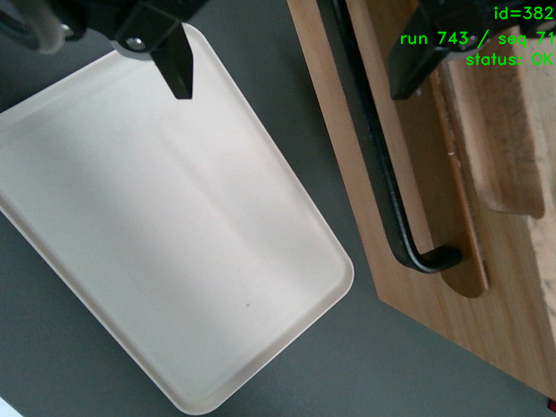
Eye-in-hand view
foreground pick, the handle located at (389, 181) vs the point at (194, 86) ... handle located at (389, 181)
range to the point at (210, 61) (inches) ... 14.9
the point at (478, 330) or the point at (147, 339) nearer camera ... point at (478, 330)
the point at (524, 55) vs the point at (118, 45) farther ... point at (524, 55)
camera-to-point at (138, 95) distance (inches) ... 14.1
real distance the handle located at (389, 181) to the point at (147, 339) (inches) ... 13.0
